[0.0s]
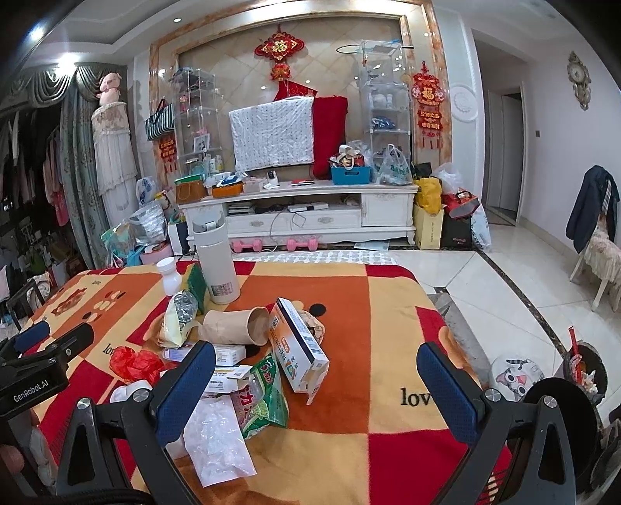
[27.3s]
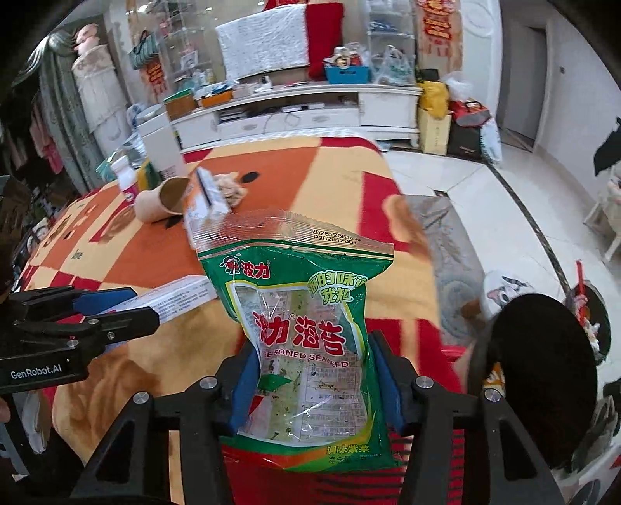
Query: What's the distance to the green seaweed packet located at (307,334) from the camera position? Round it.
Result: Approximately 4 inches.
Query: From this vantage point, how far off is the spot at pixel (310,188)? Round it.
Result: Approximately 12 inches.
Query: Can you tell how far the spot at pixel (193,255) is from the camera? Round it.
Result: Approximately 10 inches.
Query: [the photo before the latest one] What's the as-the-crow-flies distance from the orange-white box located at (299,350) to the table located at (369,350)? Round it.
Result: Approximately 4 inches.
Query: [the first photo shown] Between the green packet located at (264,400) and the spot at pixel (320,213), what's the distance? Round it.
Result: Approximately 63 inches.
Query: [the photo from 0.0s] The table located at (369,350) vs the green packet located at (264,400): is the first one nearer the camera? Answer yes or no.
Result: No.
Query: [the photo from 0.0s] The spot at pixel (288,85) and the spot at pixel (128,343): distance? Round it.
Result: Approximately 84 inches.
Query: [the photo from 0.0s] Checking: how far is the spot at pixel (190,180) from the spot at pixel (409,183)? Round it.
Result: Approximately 67 inches.
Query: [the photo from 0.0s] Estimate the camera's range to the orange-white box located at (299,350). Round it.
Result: Approximately 10 inches.
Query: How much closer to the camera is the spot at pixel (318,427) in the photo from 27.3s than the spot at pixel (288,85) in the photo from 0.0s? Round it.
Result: 58 inches.
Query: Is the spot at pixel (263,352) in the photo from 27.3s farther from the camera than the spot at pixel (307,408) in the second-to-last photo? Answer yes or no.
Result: No.
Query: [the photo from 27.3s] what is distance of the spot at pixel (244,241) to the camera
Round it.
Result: Approximately 4 inches.
